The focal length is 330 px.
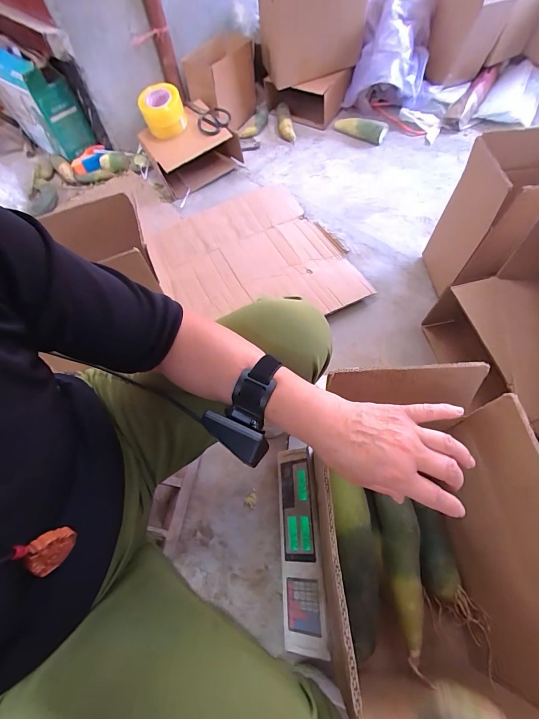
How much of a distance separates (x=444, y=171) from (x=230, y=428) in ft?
4.546

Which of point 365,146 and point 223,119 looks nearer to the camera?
point 223,119

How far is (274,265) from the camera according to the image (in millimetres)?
1033

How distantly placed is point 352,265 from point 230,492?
0.733 metres

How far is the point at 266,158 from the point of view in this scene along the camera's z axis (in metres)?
1.344

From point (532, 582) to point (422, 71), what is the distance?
61.16 inches

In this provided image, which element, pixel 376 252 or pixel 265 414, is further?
pixel 376 252

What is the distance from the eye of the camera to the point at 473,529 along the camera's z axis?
17.67 inches

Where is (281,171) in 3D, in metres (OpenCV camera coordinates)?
(0.047, -0.749, 1.317)

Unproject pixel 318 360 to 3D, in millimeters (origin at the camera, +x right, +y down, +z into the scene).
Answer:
(57, 1, 389)

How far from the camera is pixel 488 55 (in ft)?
4.284

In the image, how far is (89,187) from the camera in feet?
4.442

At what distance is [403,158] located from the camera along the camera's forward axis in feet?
4.263

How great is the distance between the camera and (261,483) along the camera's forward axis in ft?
2.431

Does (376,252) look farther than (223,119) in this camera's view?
No

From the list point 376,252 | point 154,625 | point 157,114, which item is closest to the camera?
point 154,625

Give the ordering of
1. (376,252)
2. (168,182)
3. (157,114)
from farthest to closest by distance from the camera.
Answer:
(168,182)
(157,114)
(376,252)

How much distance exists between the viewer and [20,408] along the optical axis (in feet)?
0.737

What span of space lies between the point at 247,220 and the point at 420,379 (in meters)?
0.942

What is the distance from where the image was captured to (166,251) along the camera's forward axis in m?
1.111

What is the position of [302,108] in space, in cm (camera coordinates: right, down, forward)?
(14.6, -110.7, 146.4)

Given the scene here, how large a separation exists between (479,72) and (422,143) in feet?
1.296

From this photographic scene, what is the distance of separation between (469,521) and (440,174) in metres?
1.256
